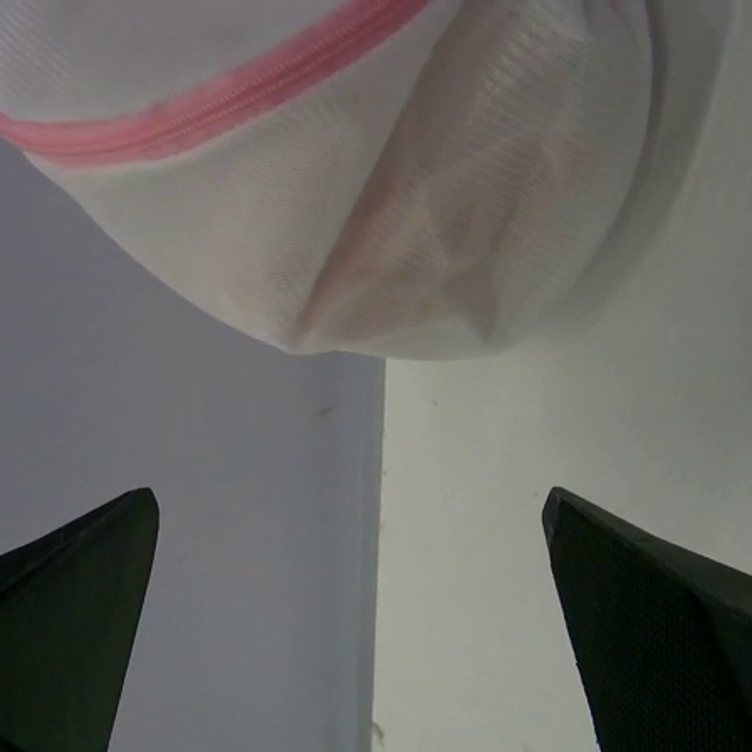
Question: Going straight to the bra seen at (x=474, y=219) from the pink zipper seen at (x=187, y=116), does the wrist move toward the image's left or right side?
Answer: Right

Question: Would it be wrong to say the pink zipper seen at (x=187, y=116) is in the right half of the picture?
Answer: Yes

